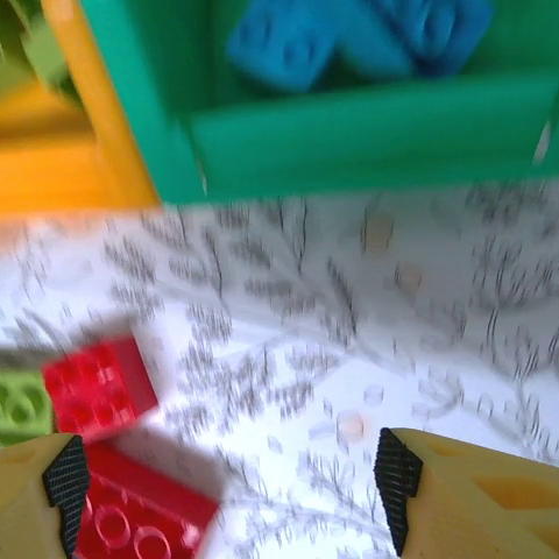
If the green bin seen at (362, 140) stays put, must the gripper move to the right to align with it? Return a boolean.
True

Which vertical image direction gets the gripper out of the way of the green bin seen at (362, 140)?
Down.

